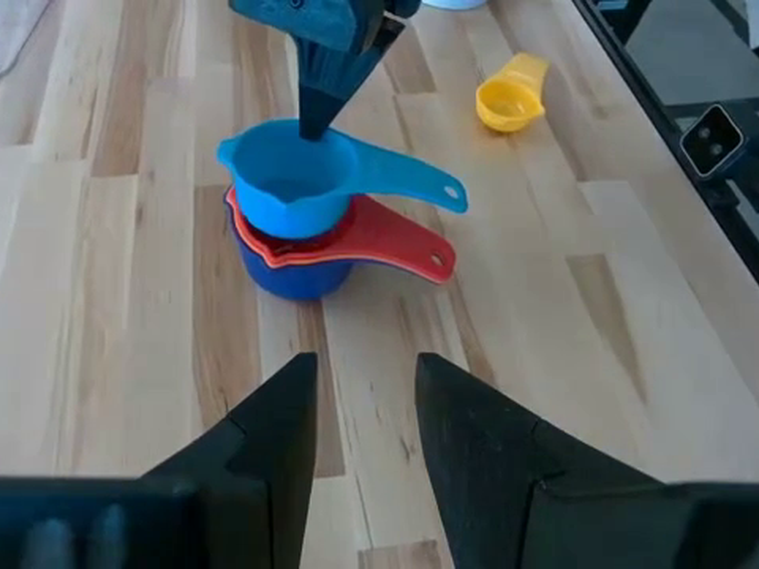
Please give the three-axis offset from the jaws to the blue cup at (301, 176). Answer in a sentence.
Measured from the fingertips in the gripper frame, the blue cup at (301, 176) lies 27mm to the left, 13mm up and 219mm forward.

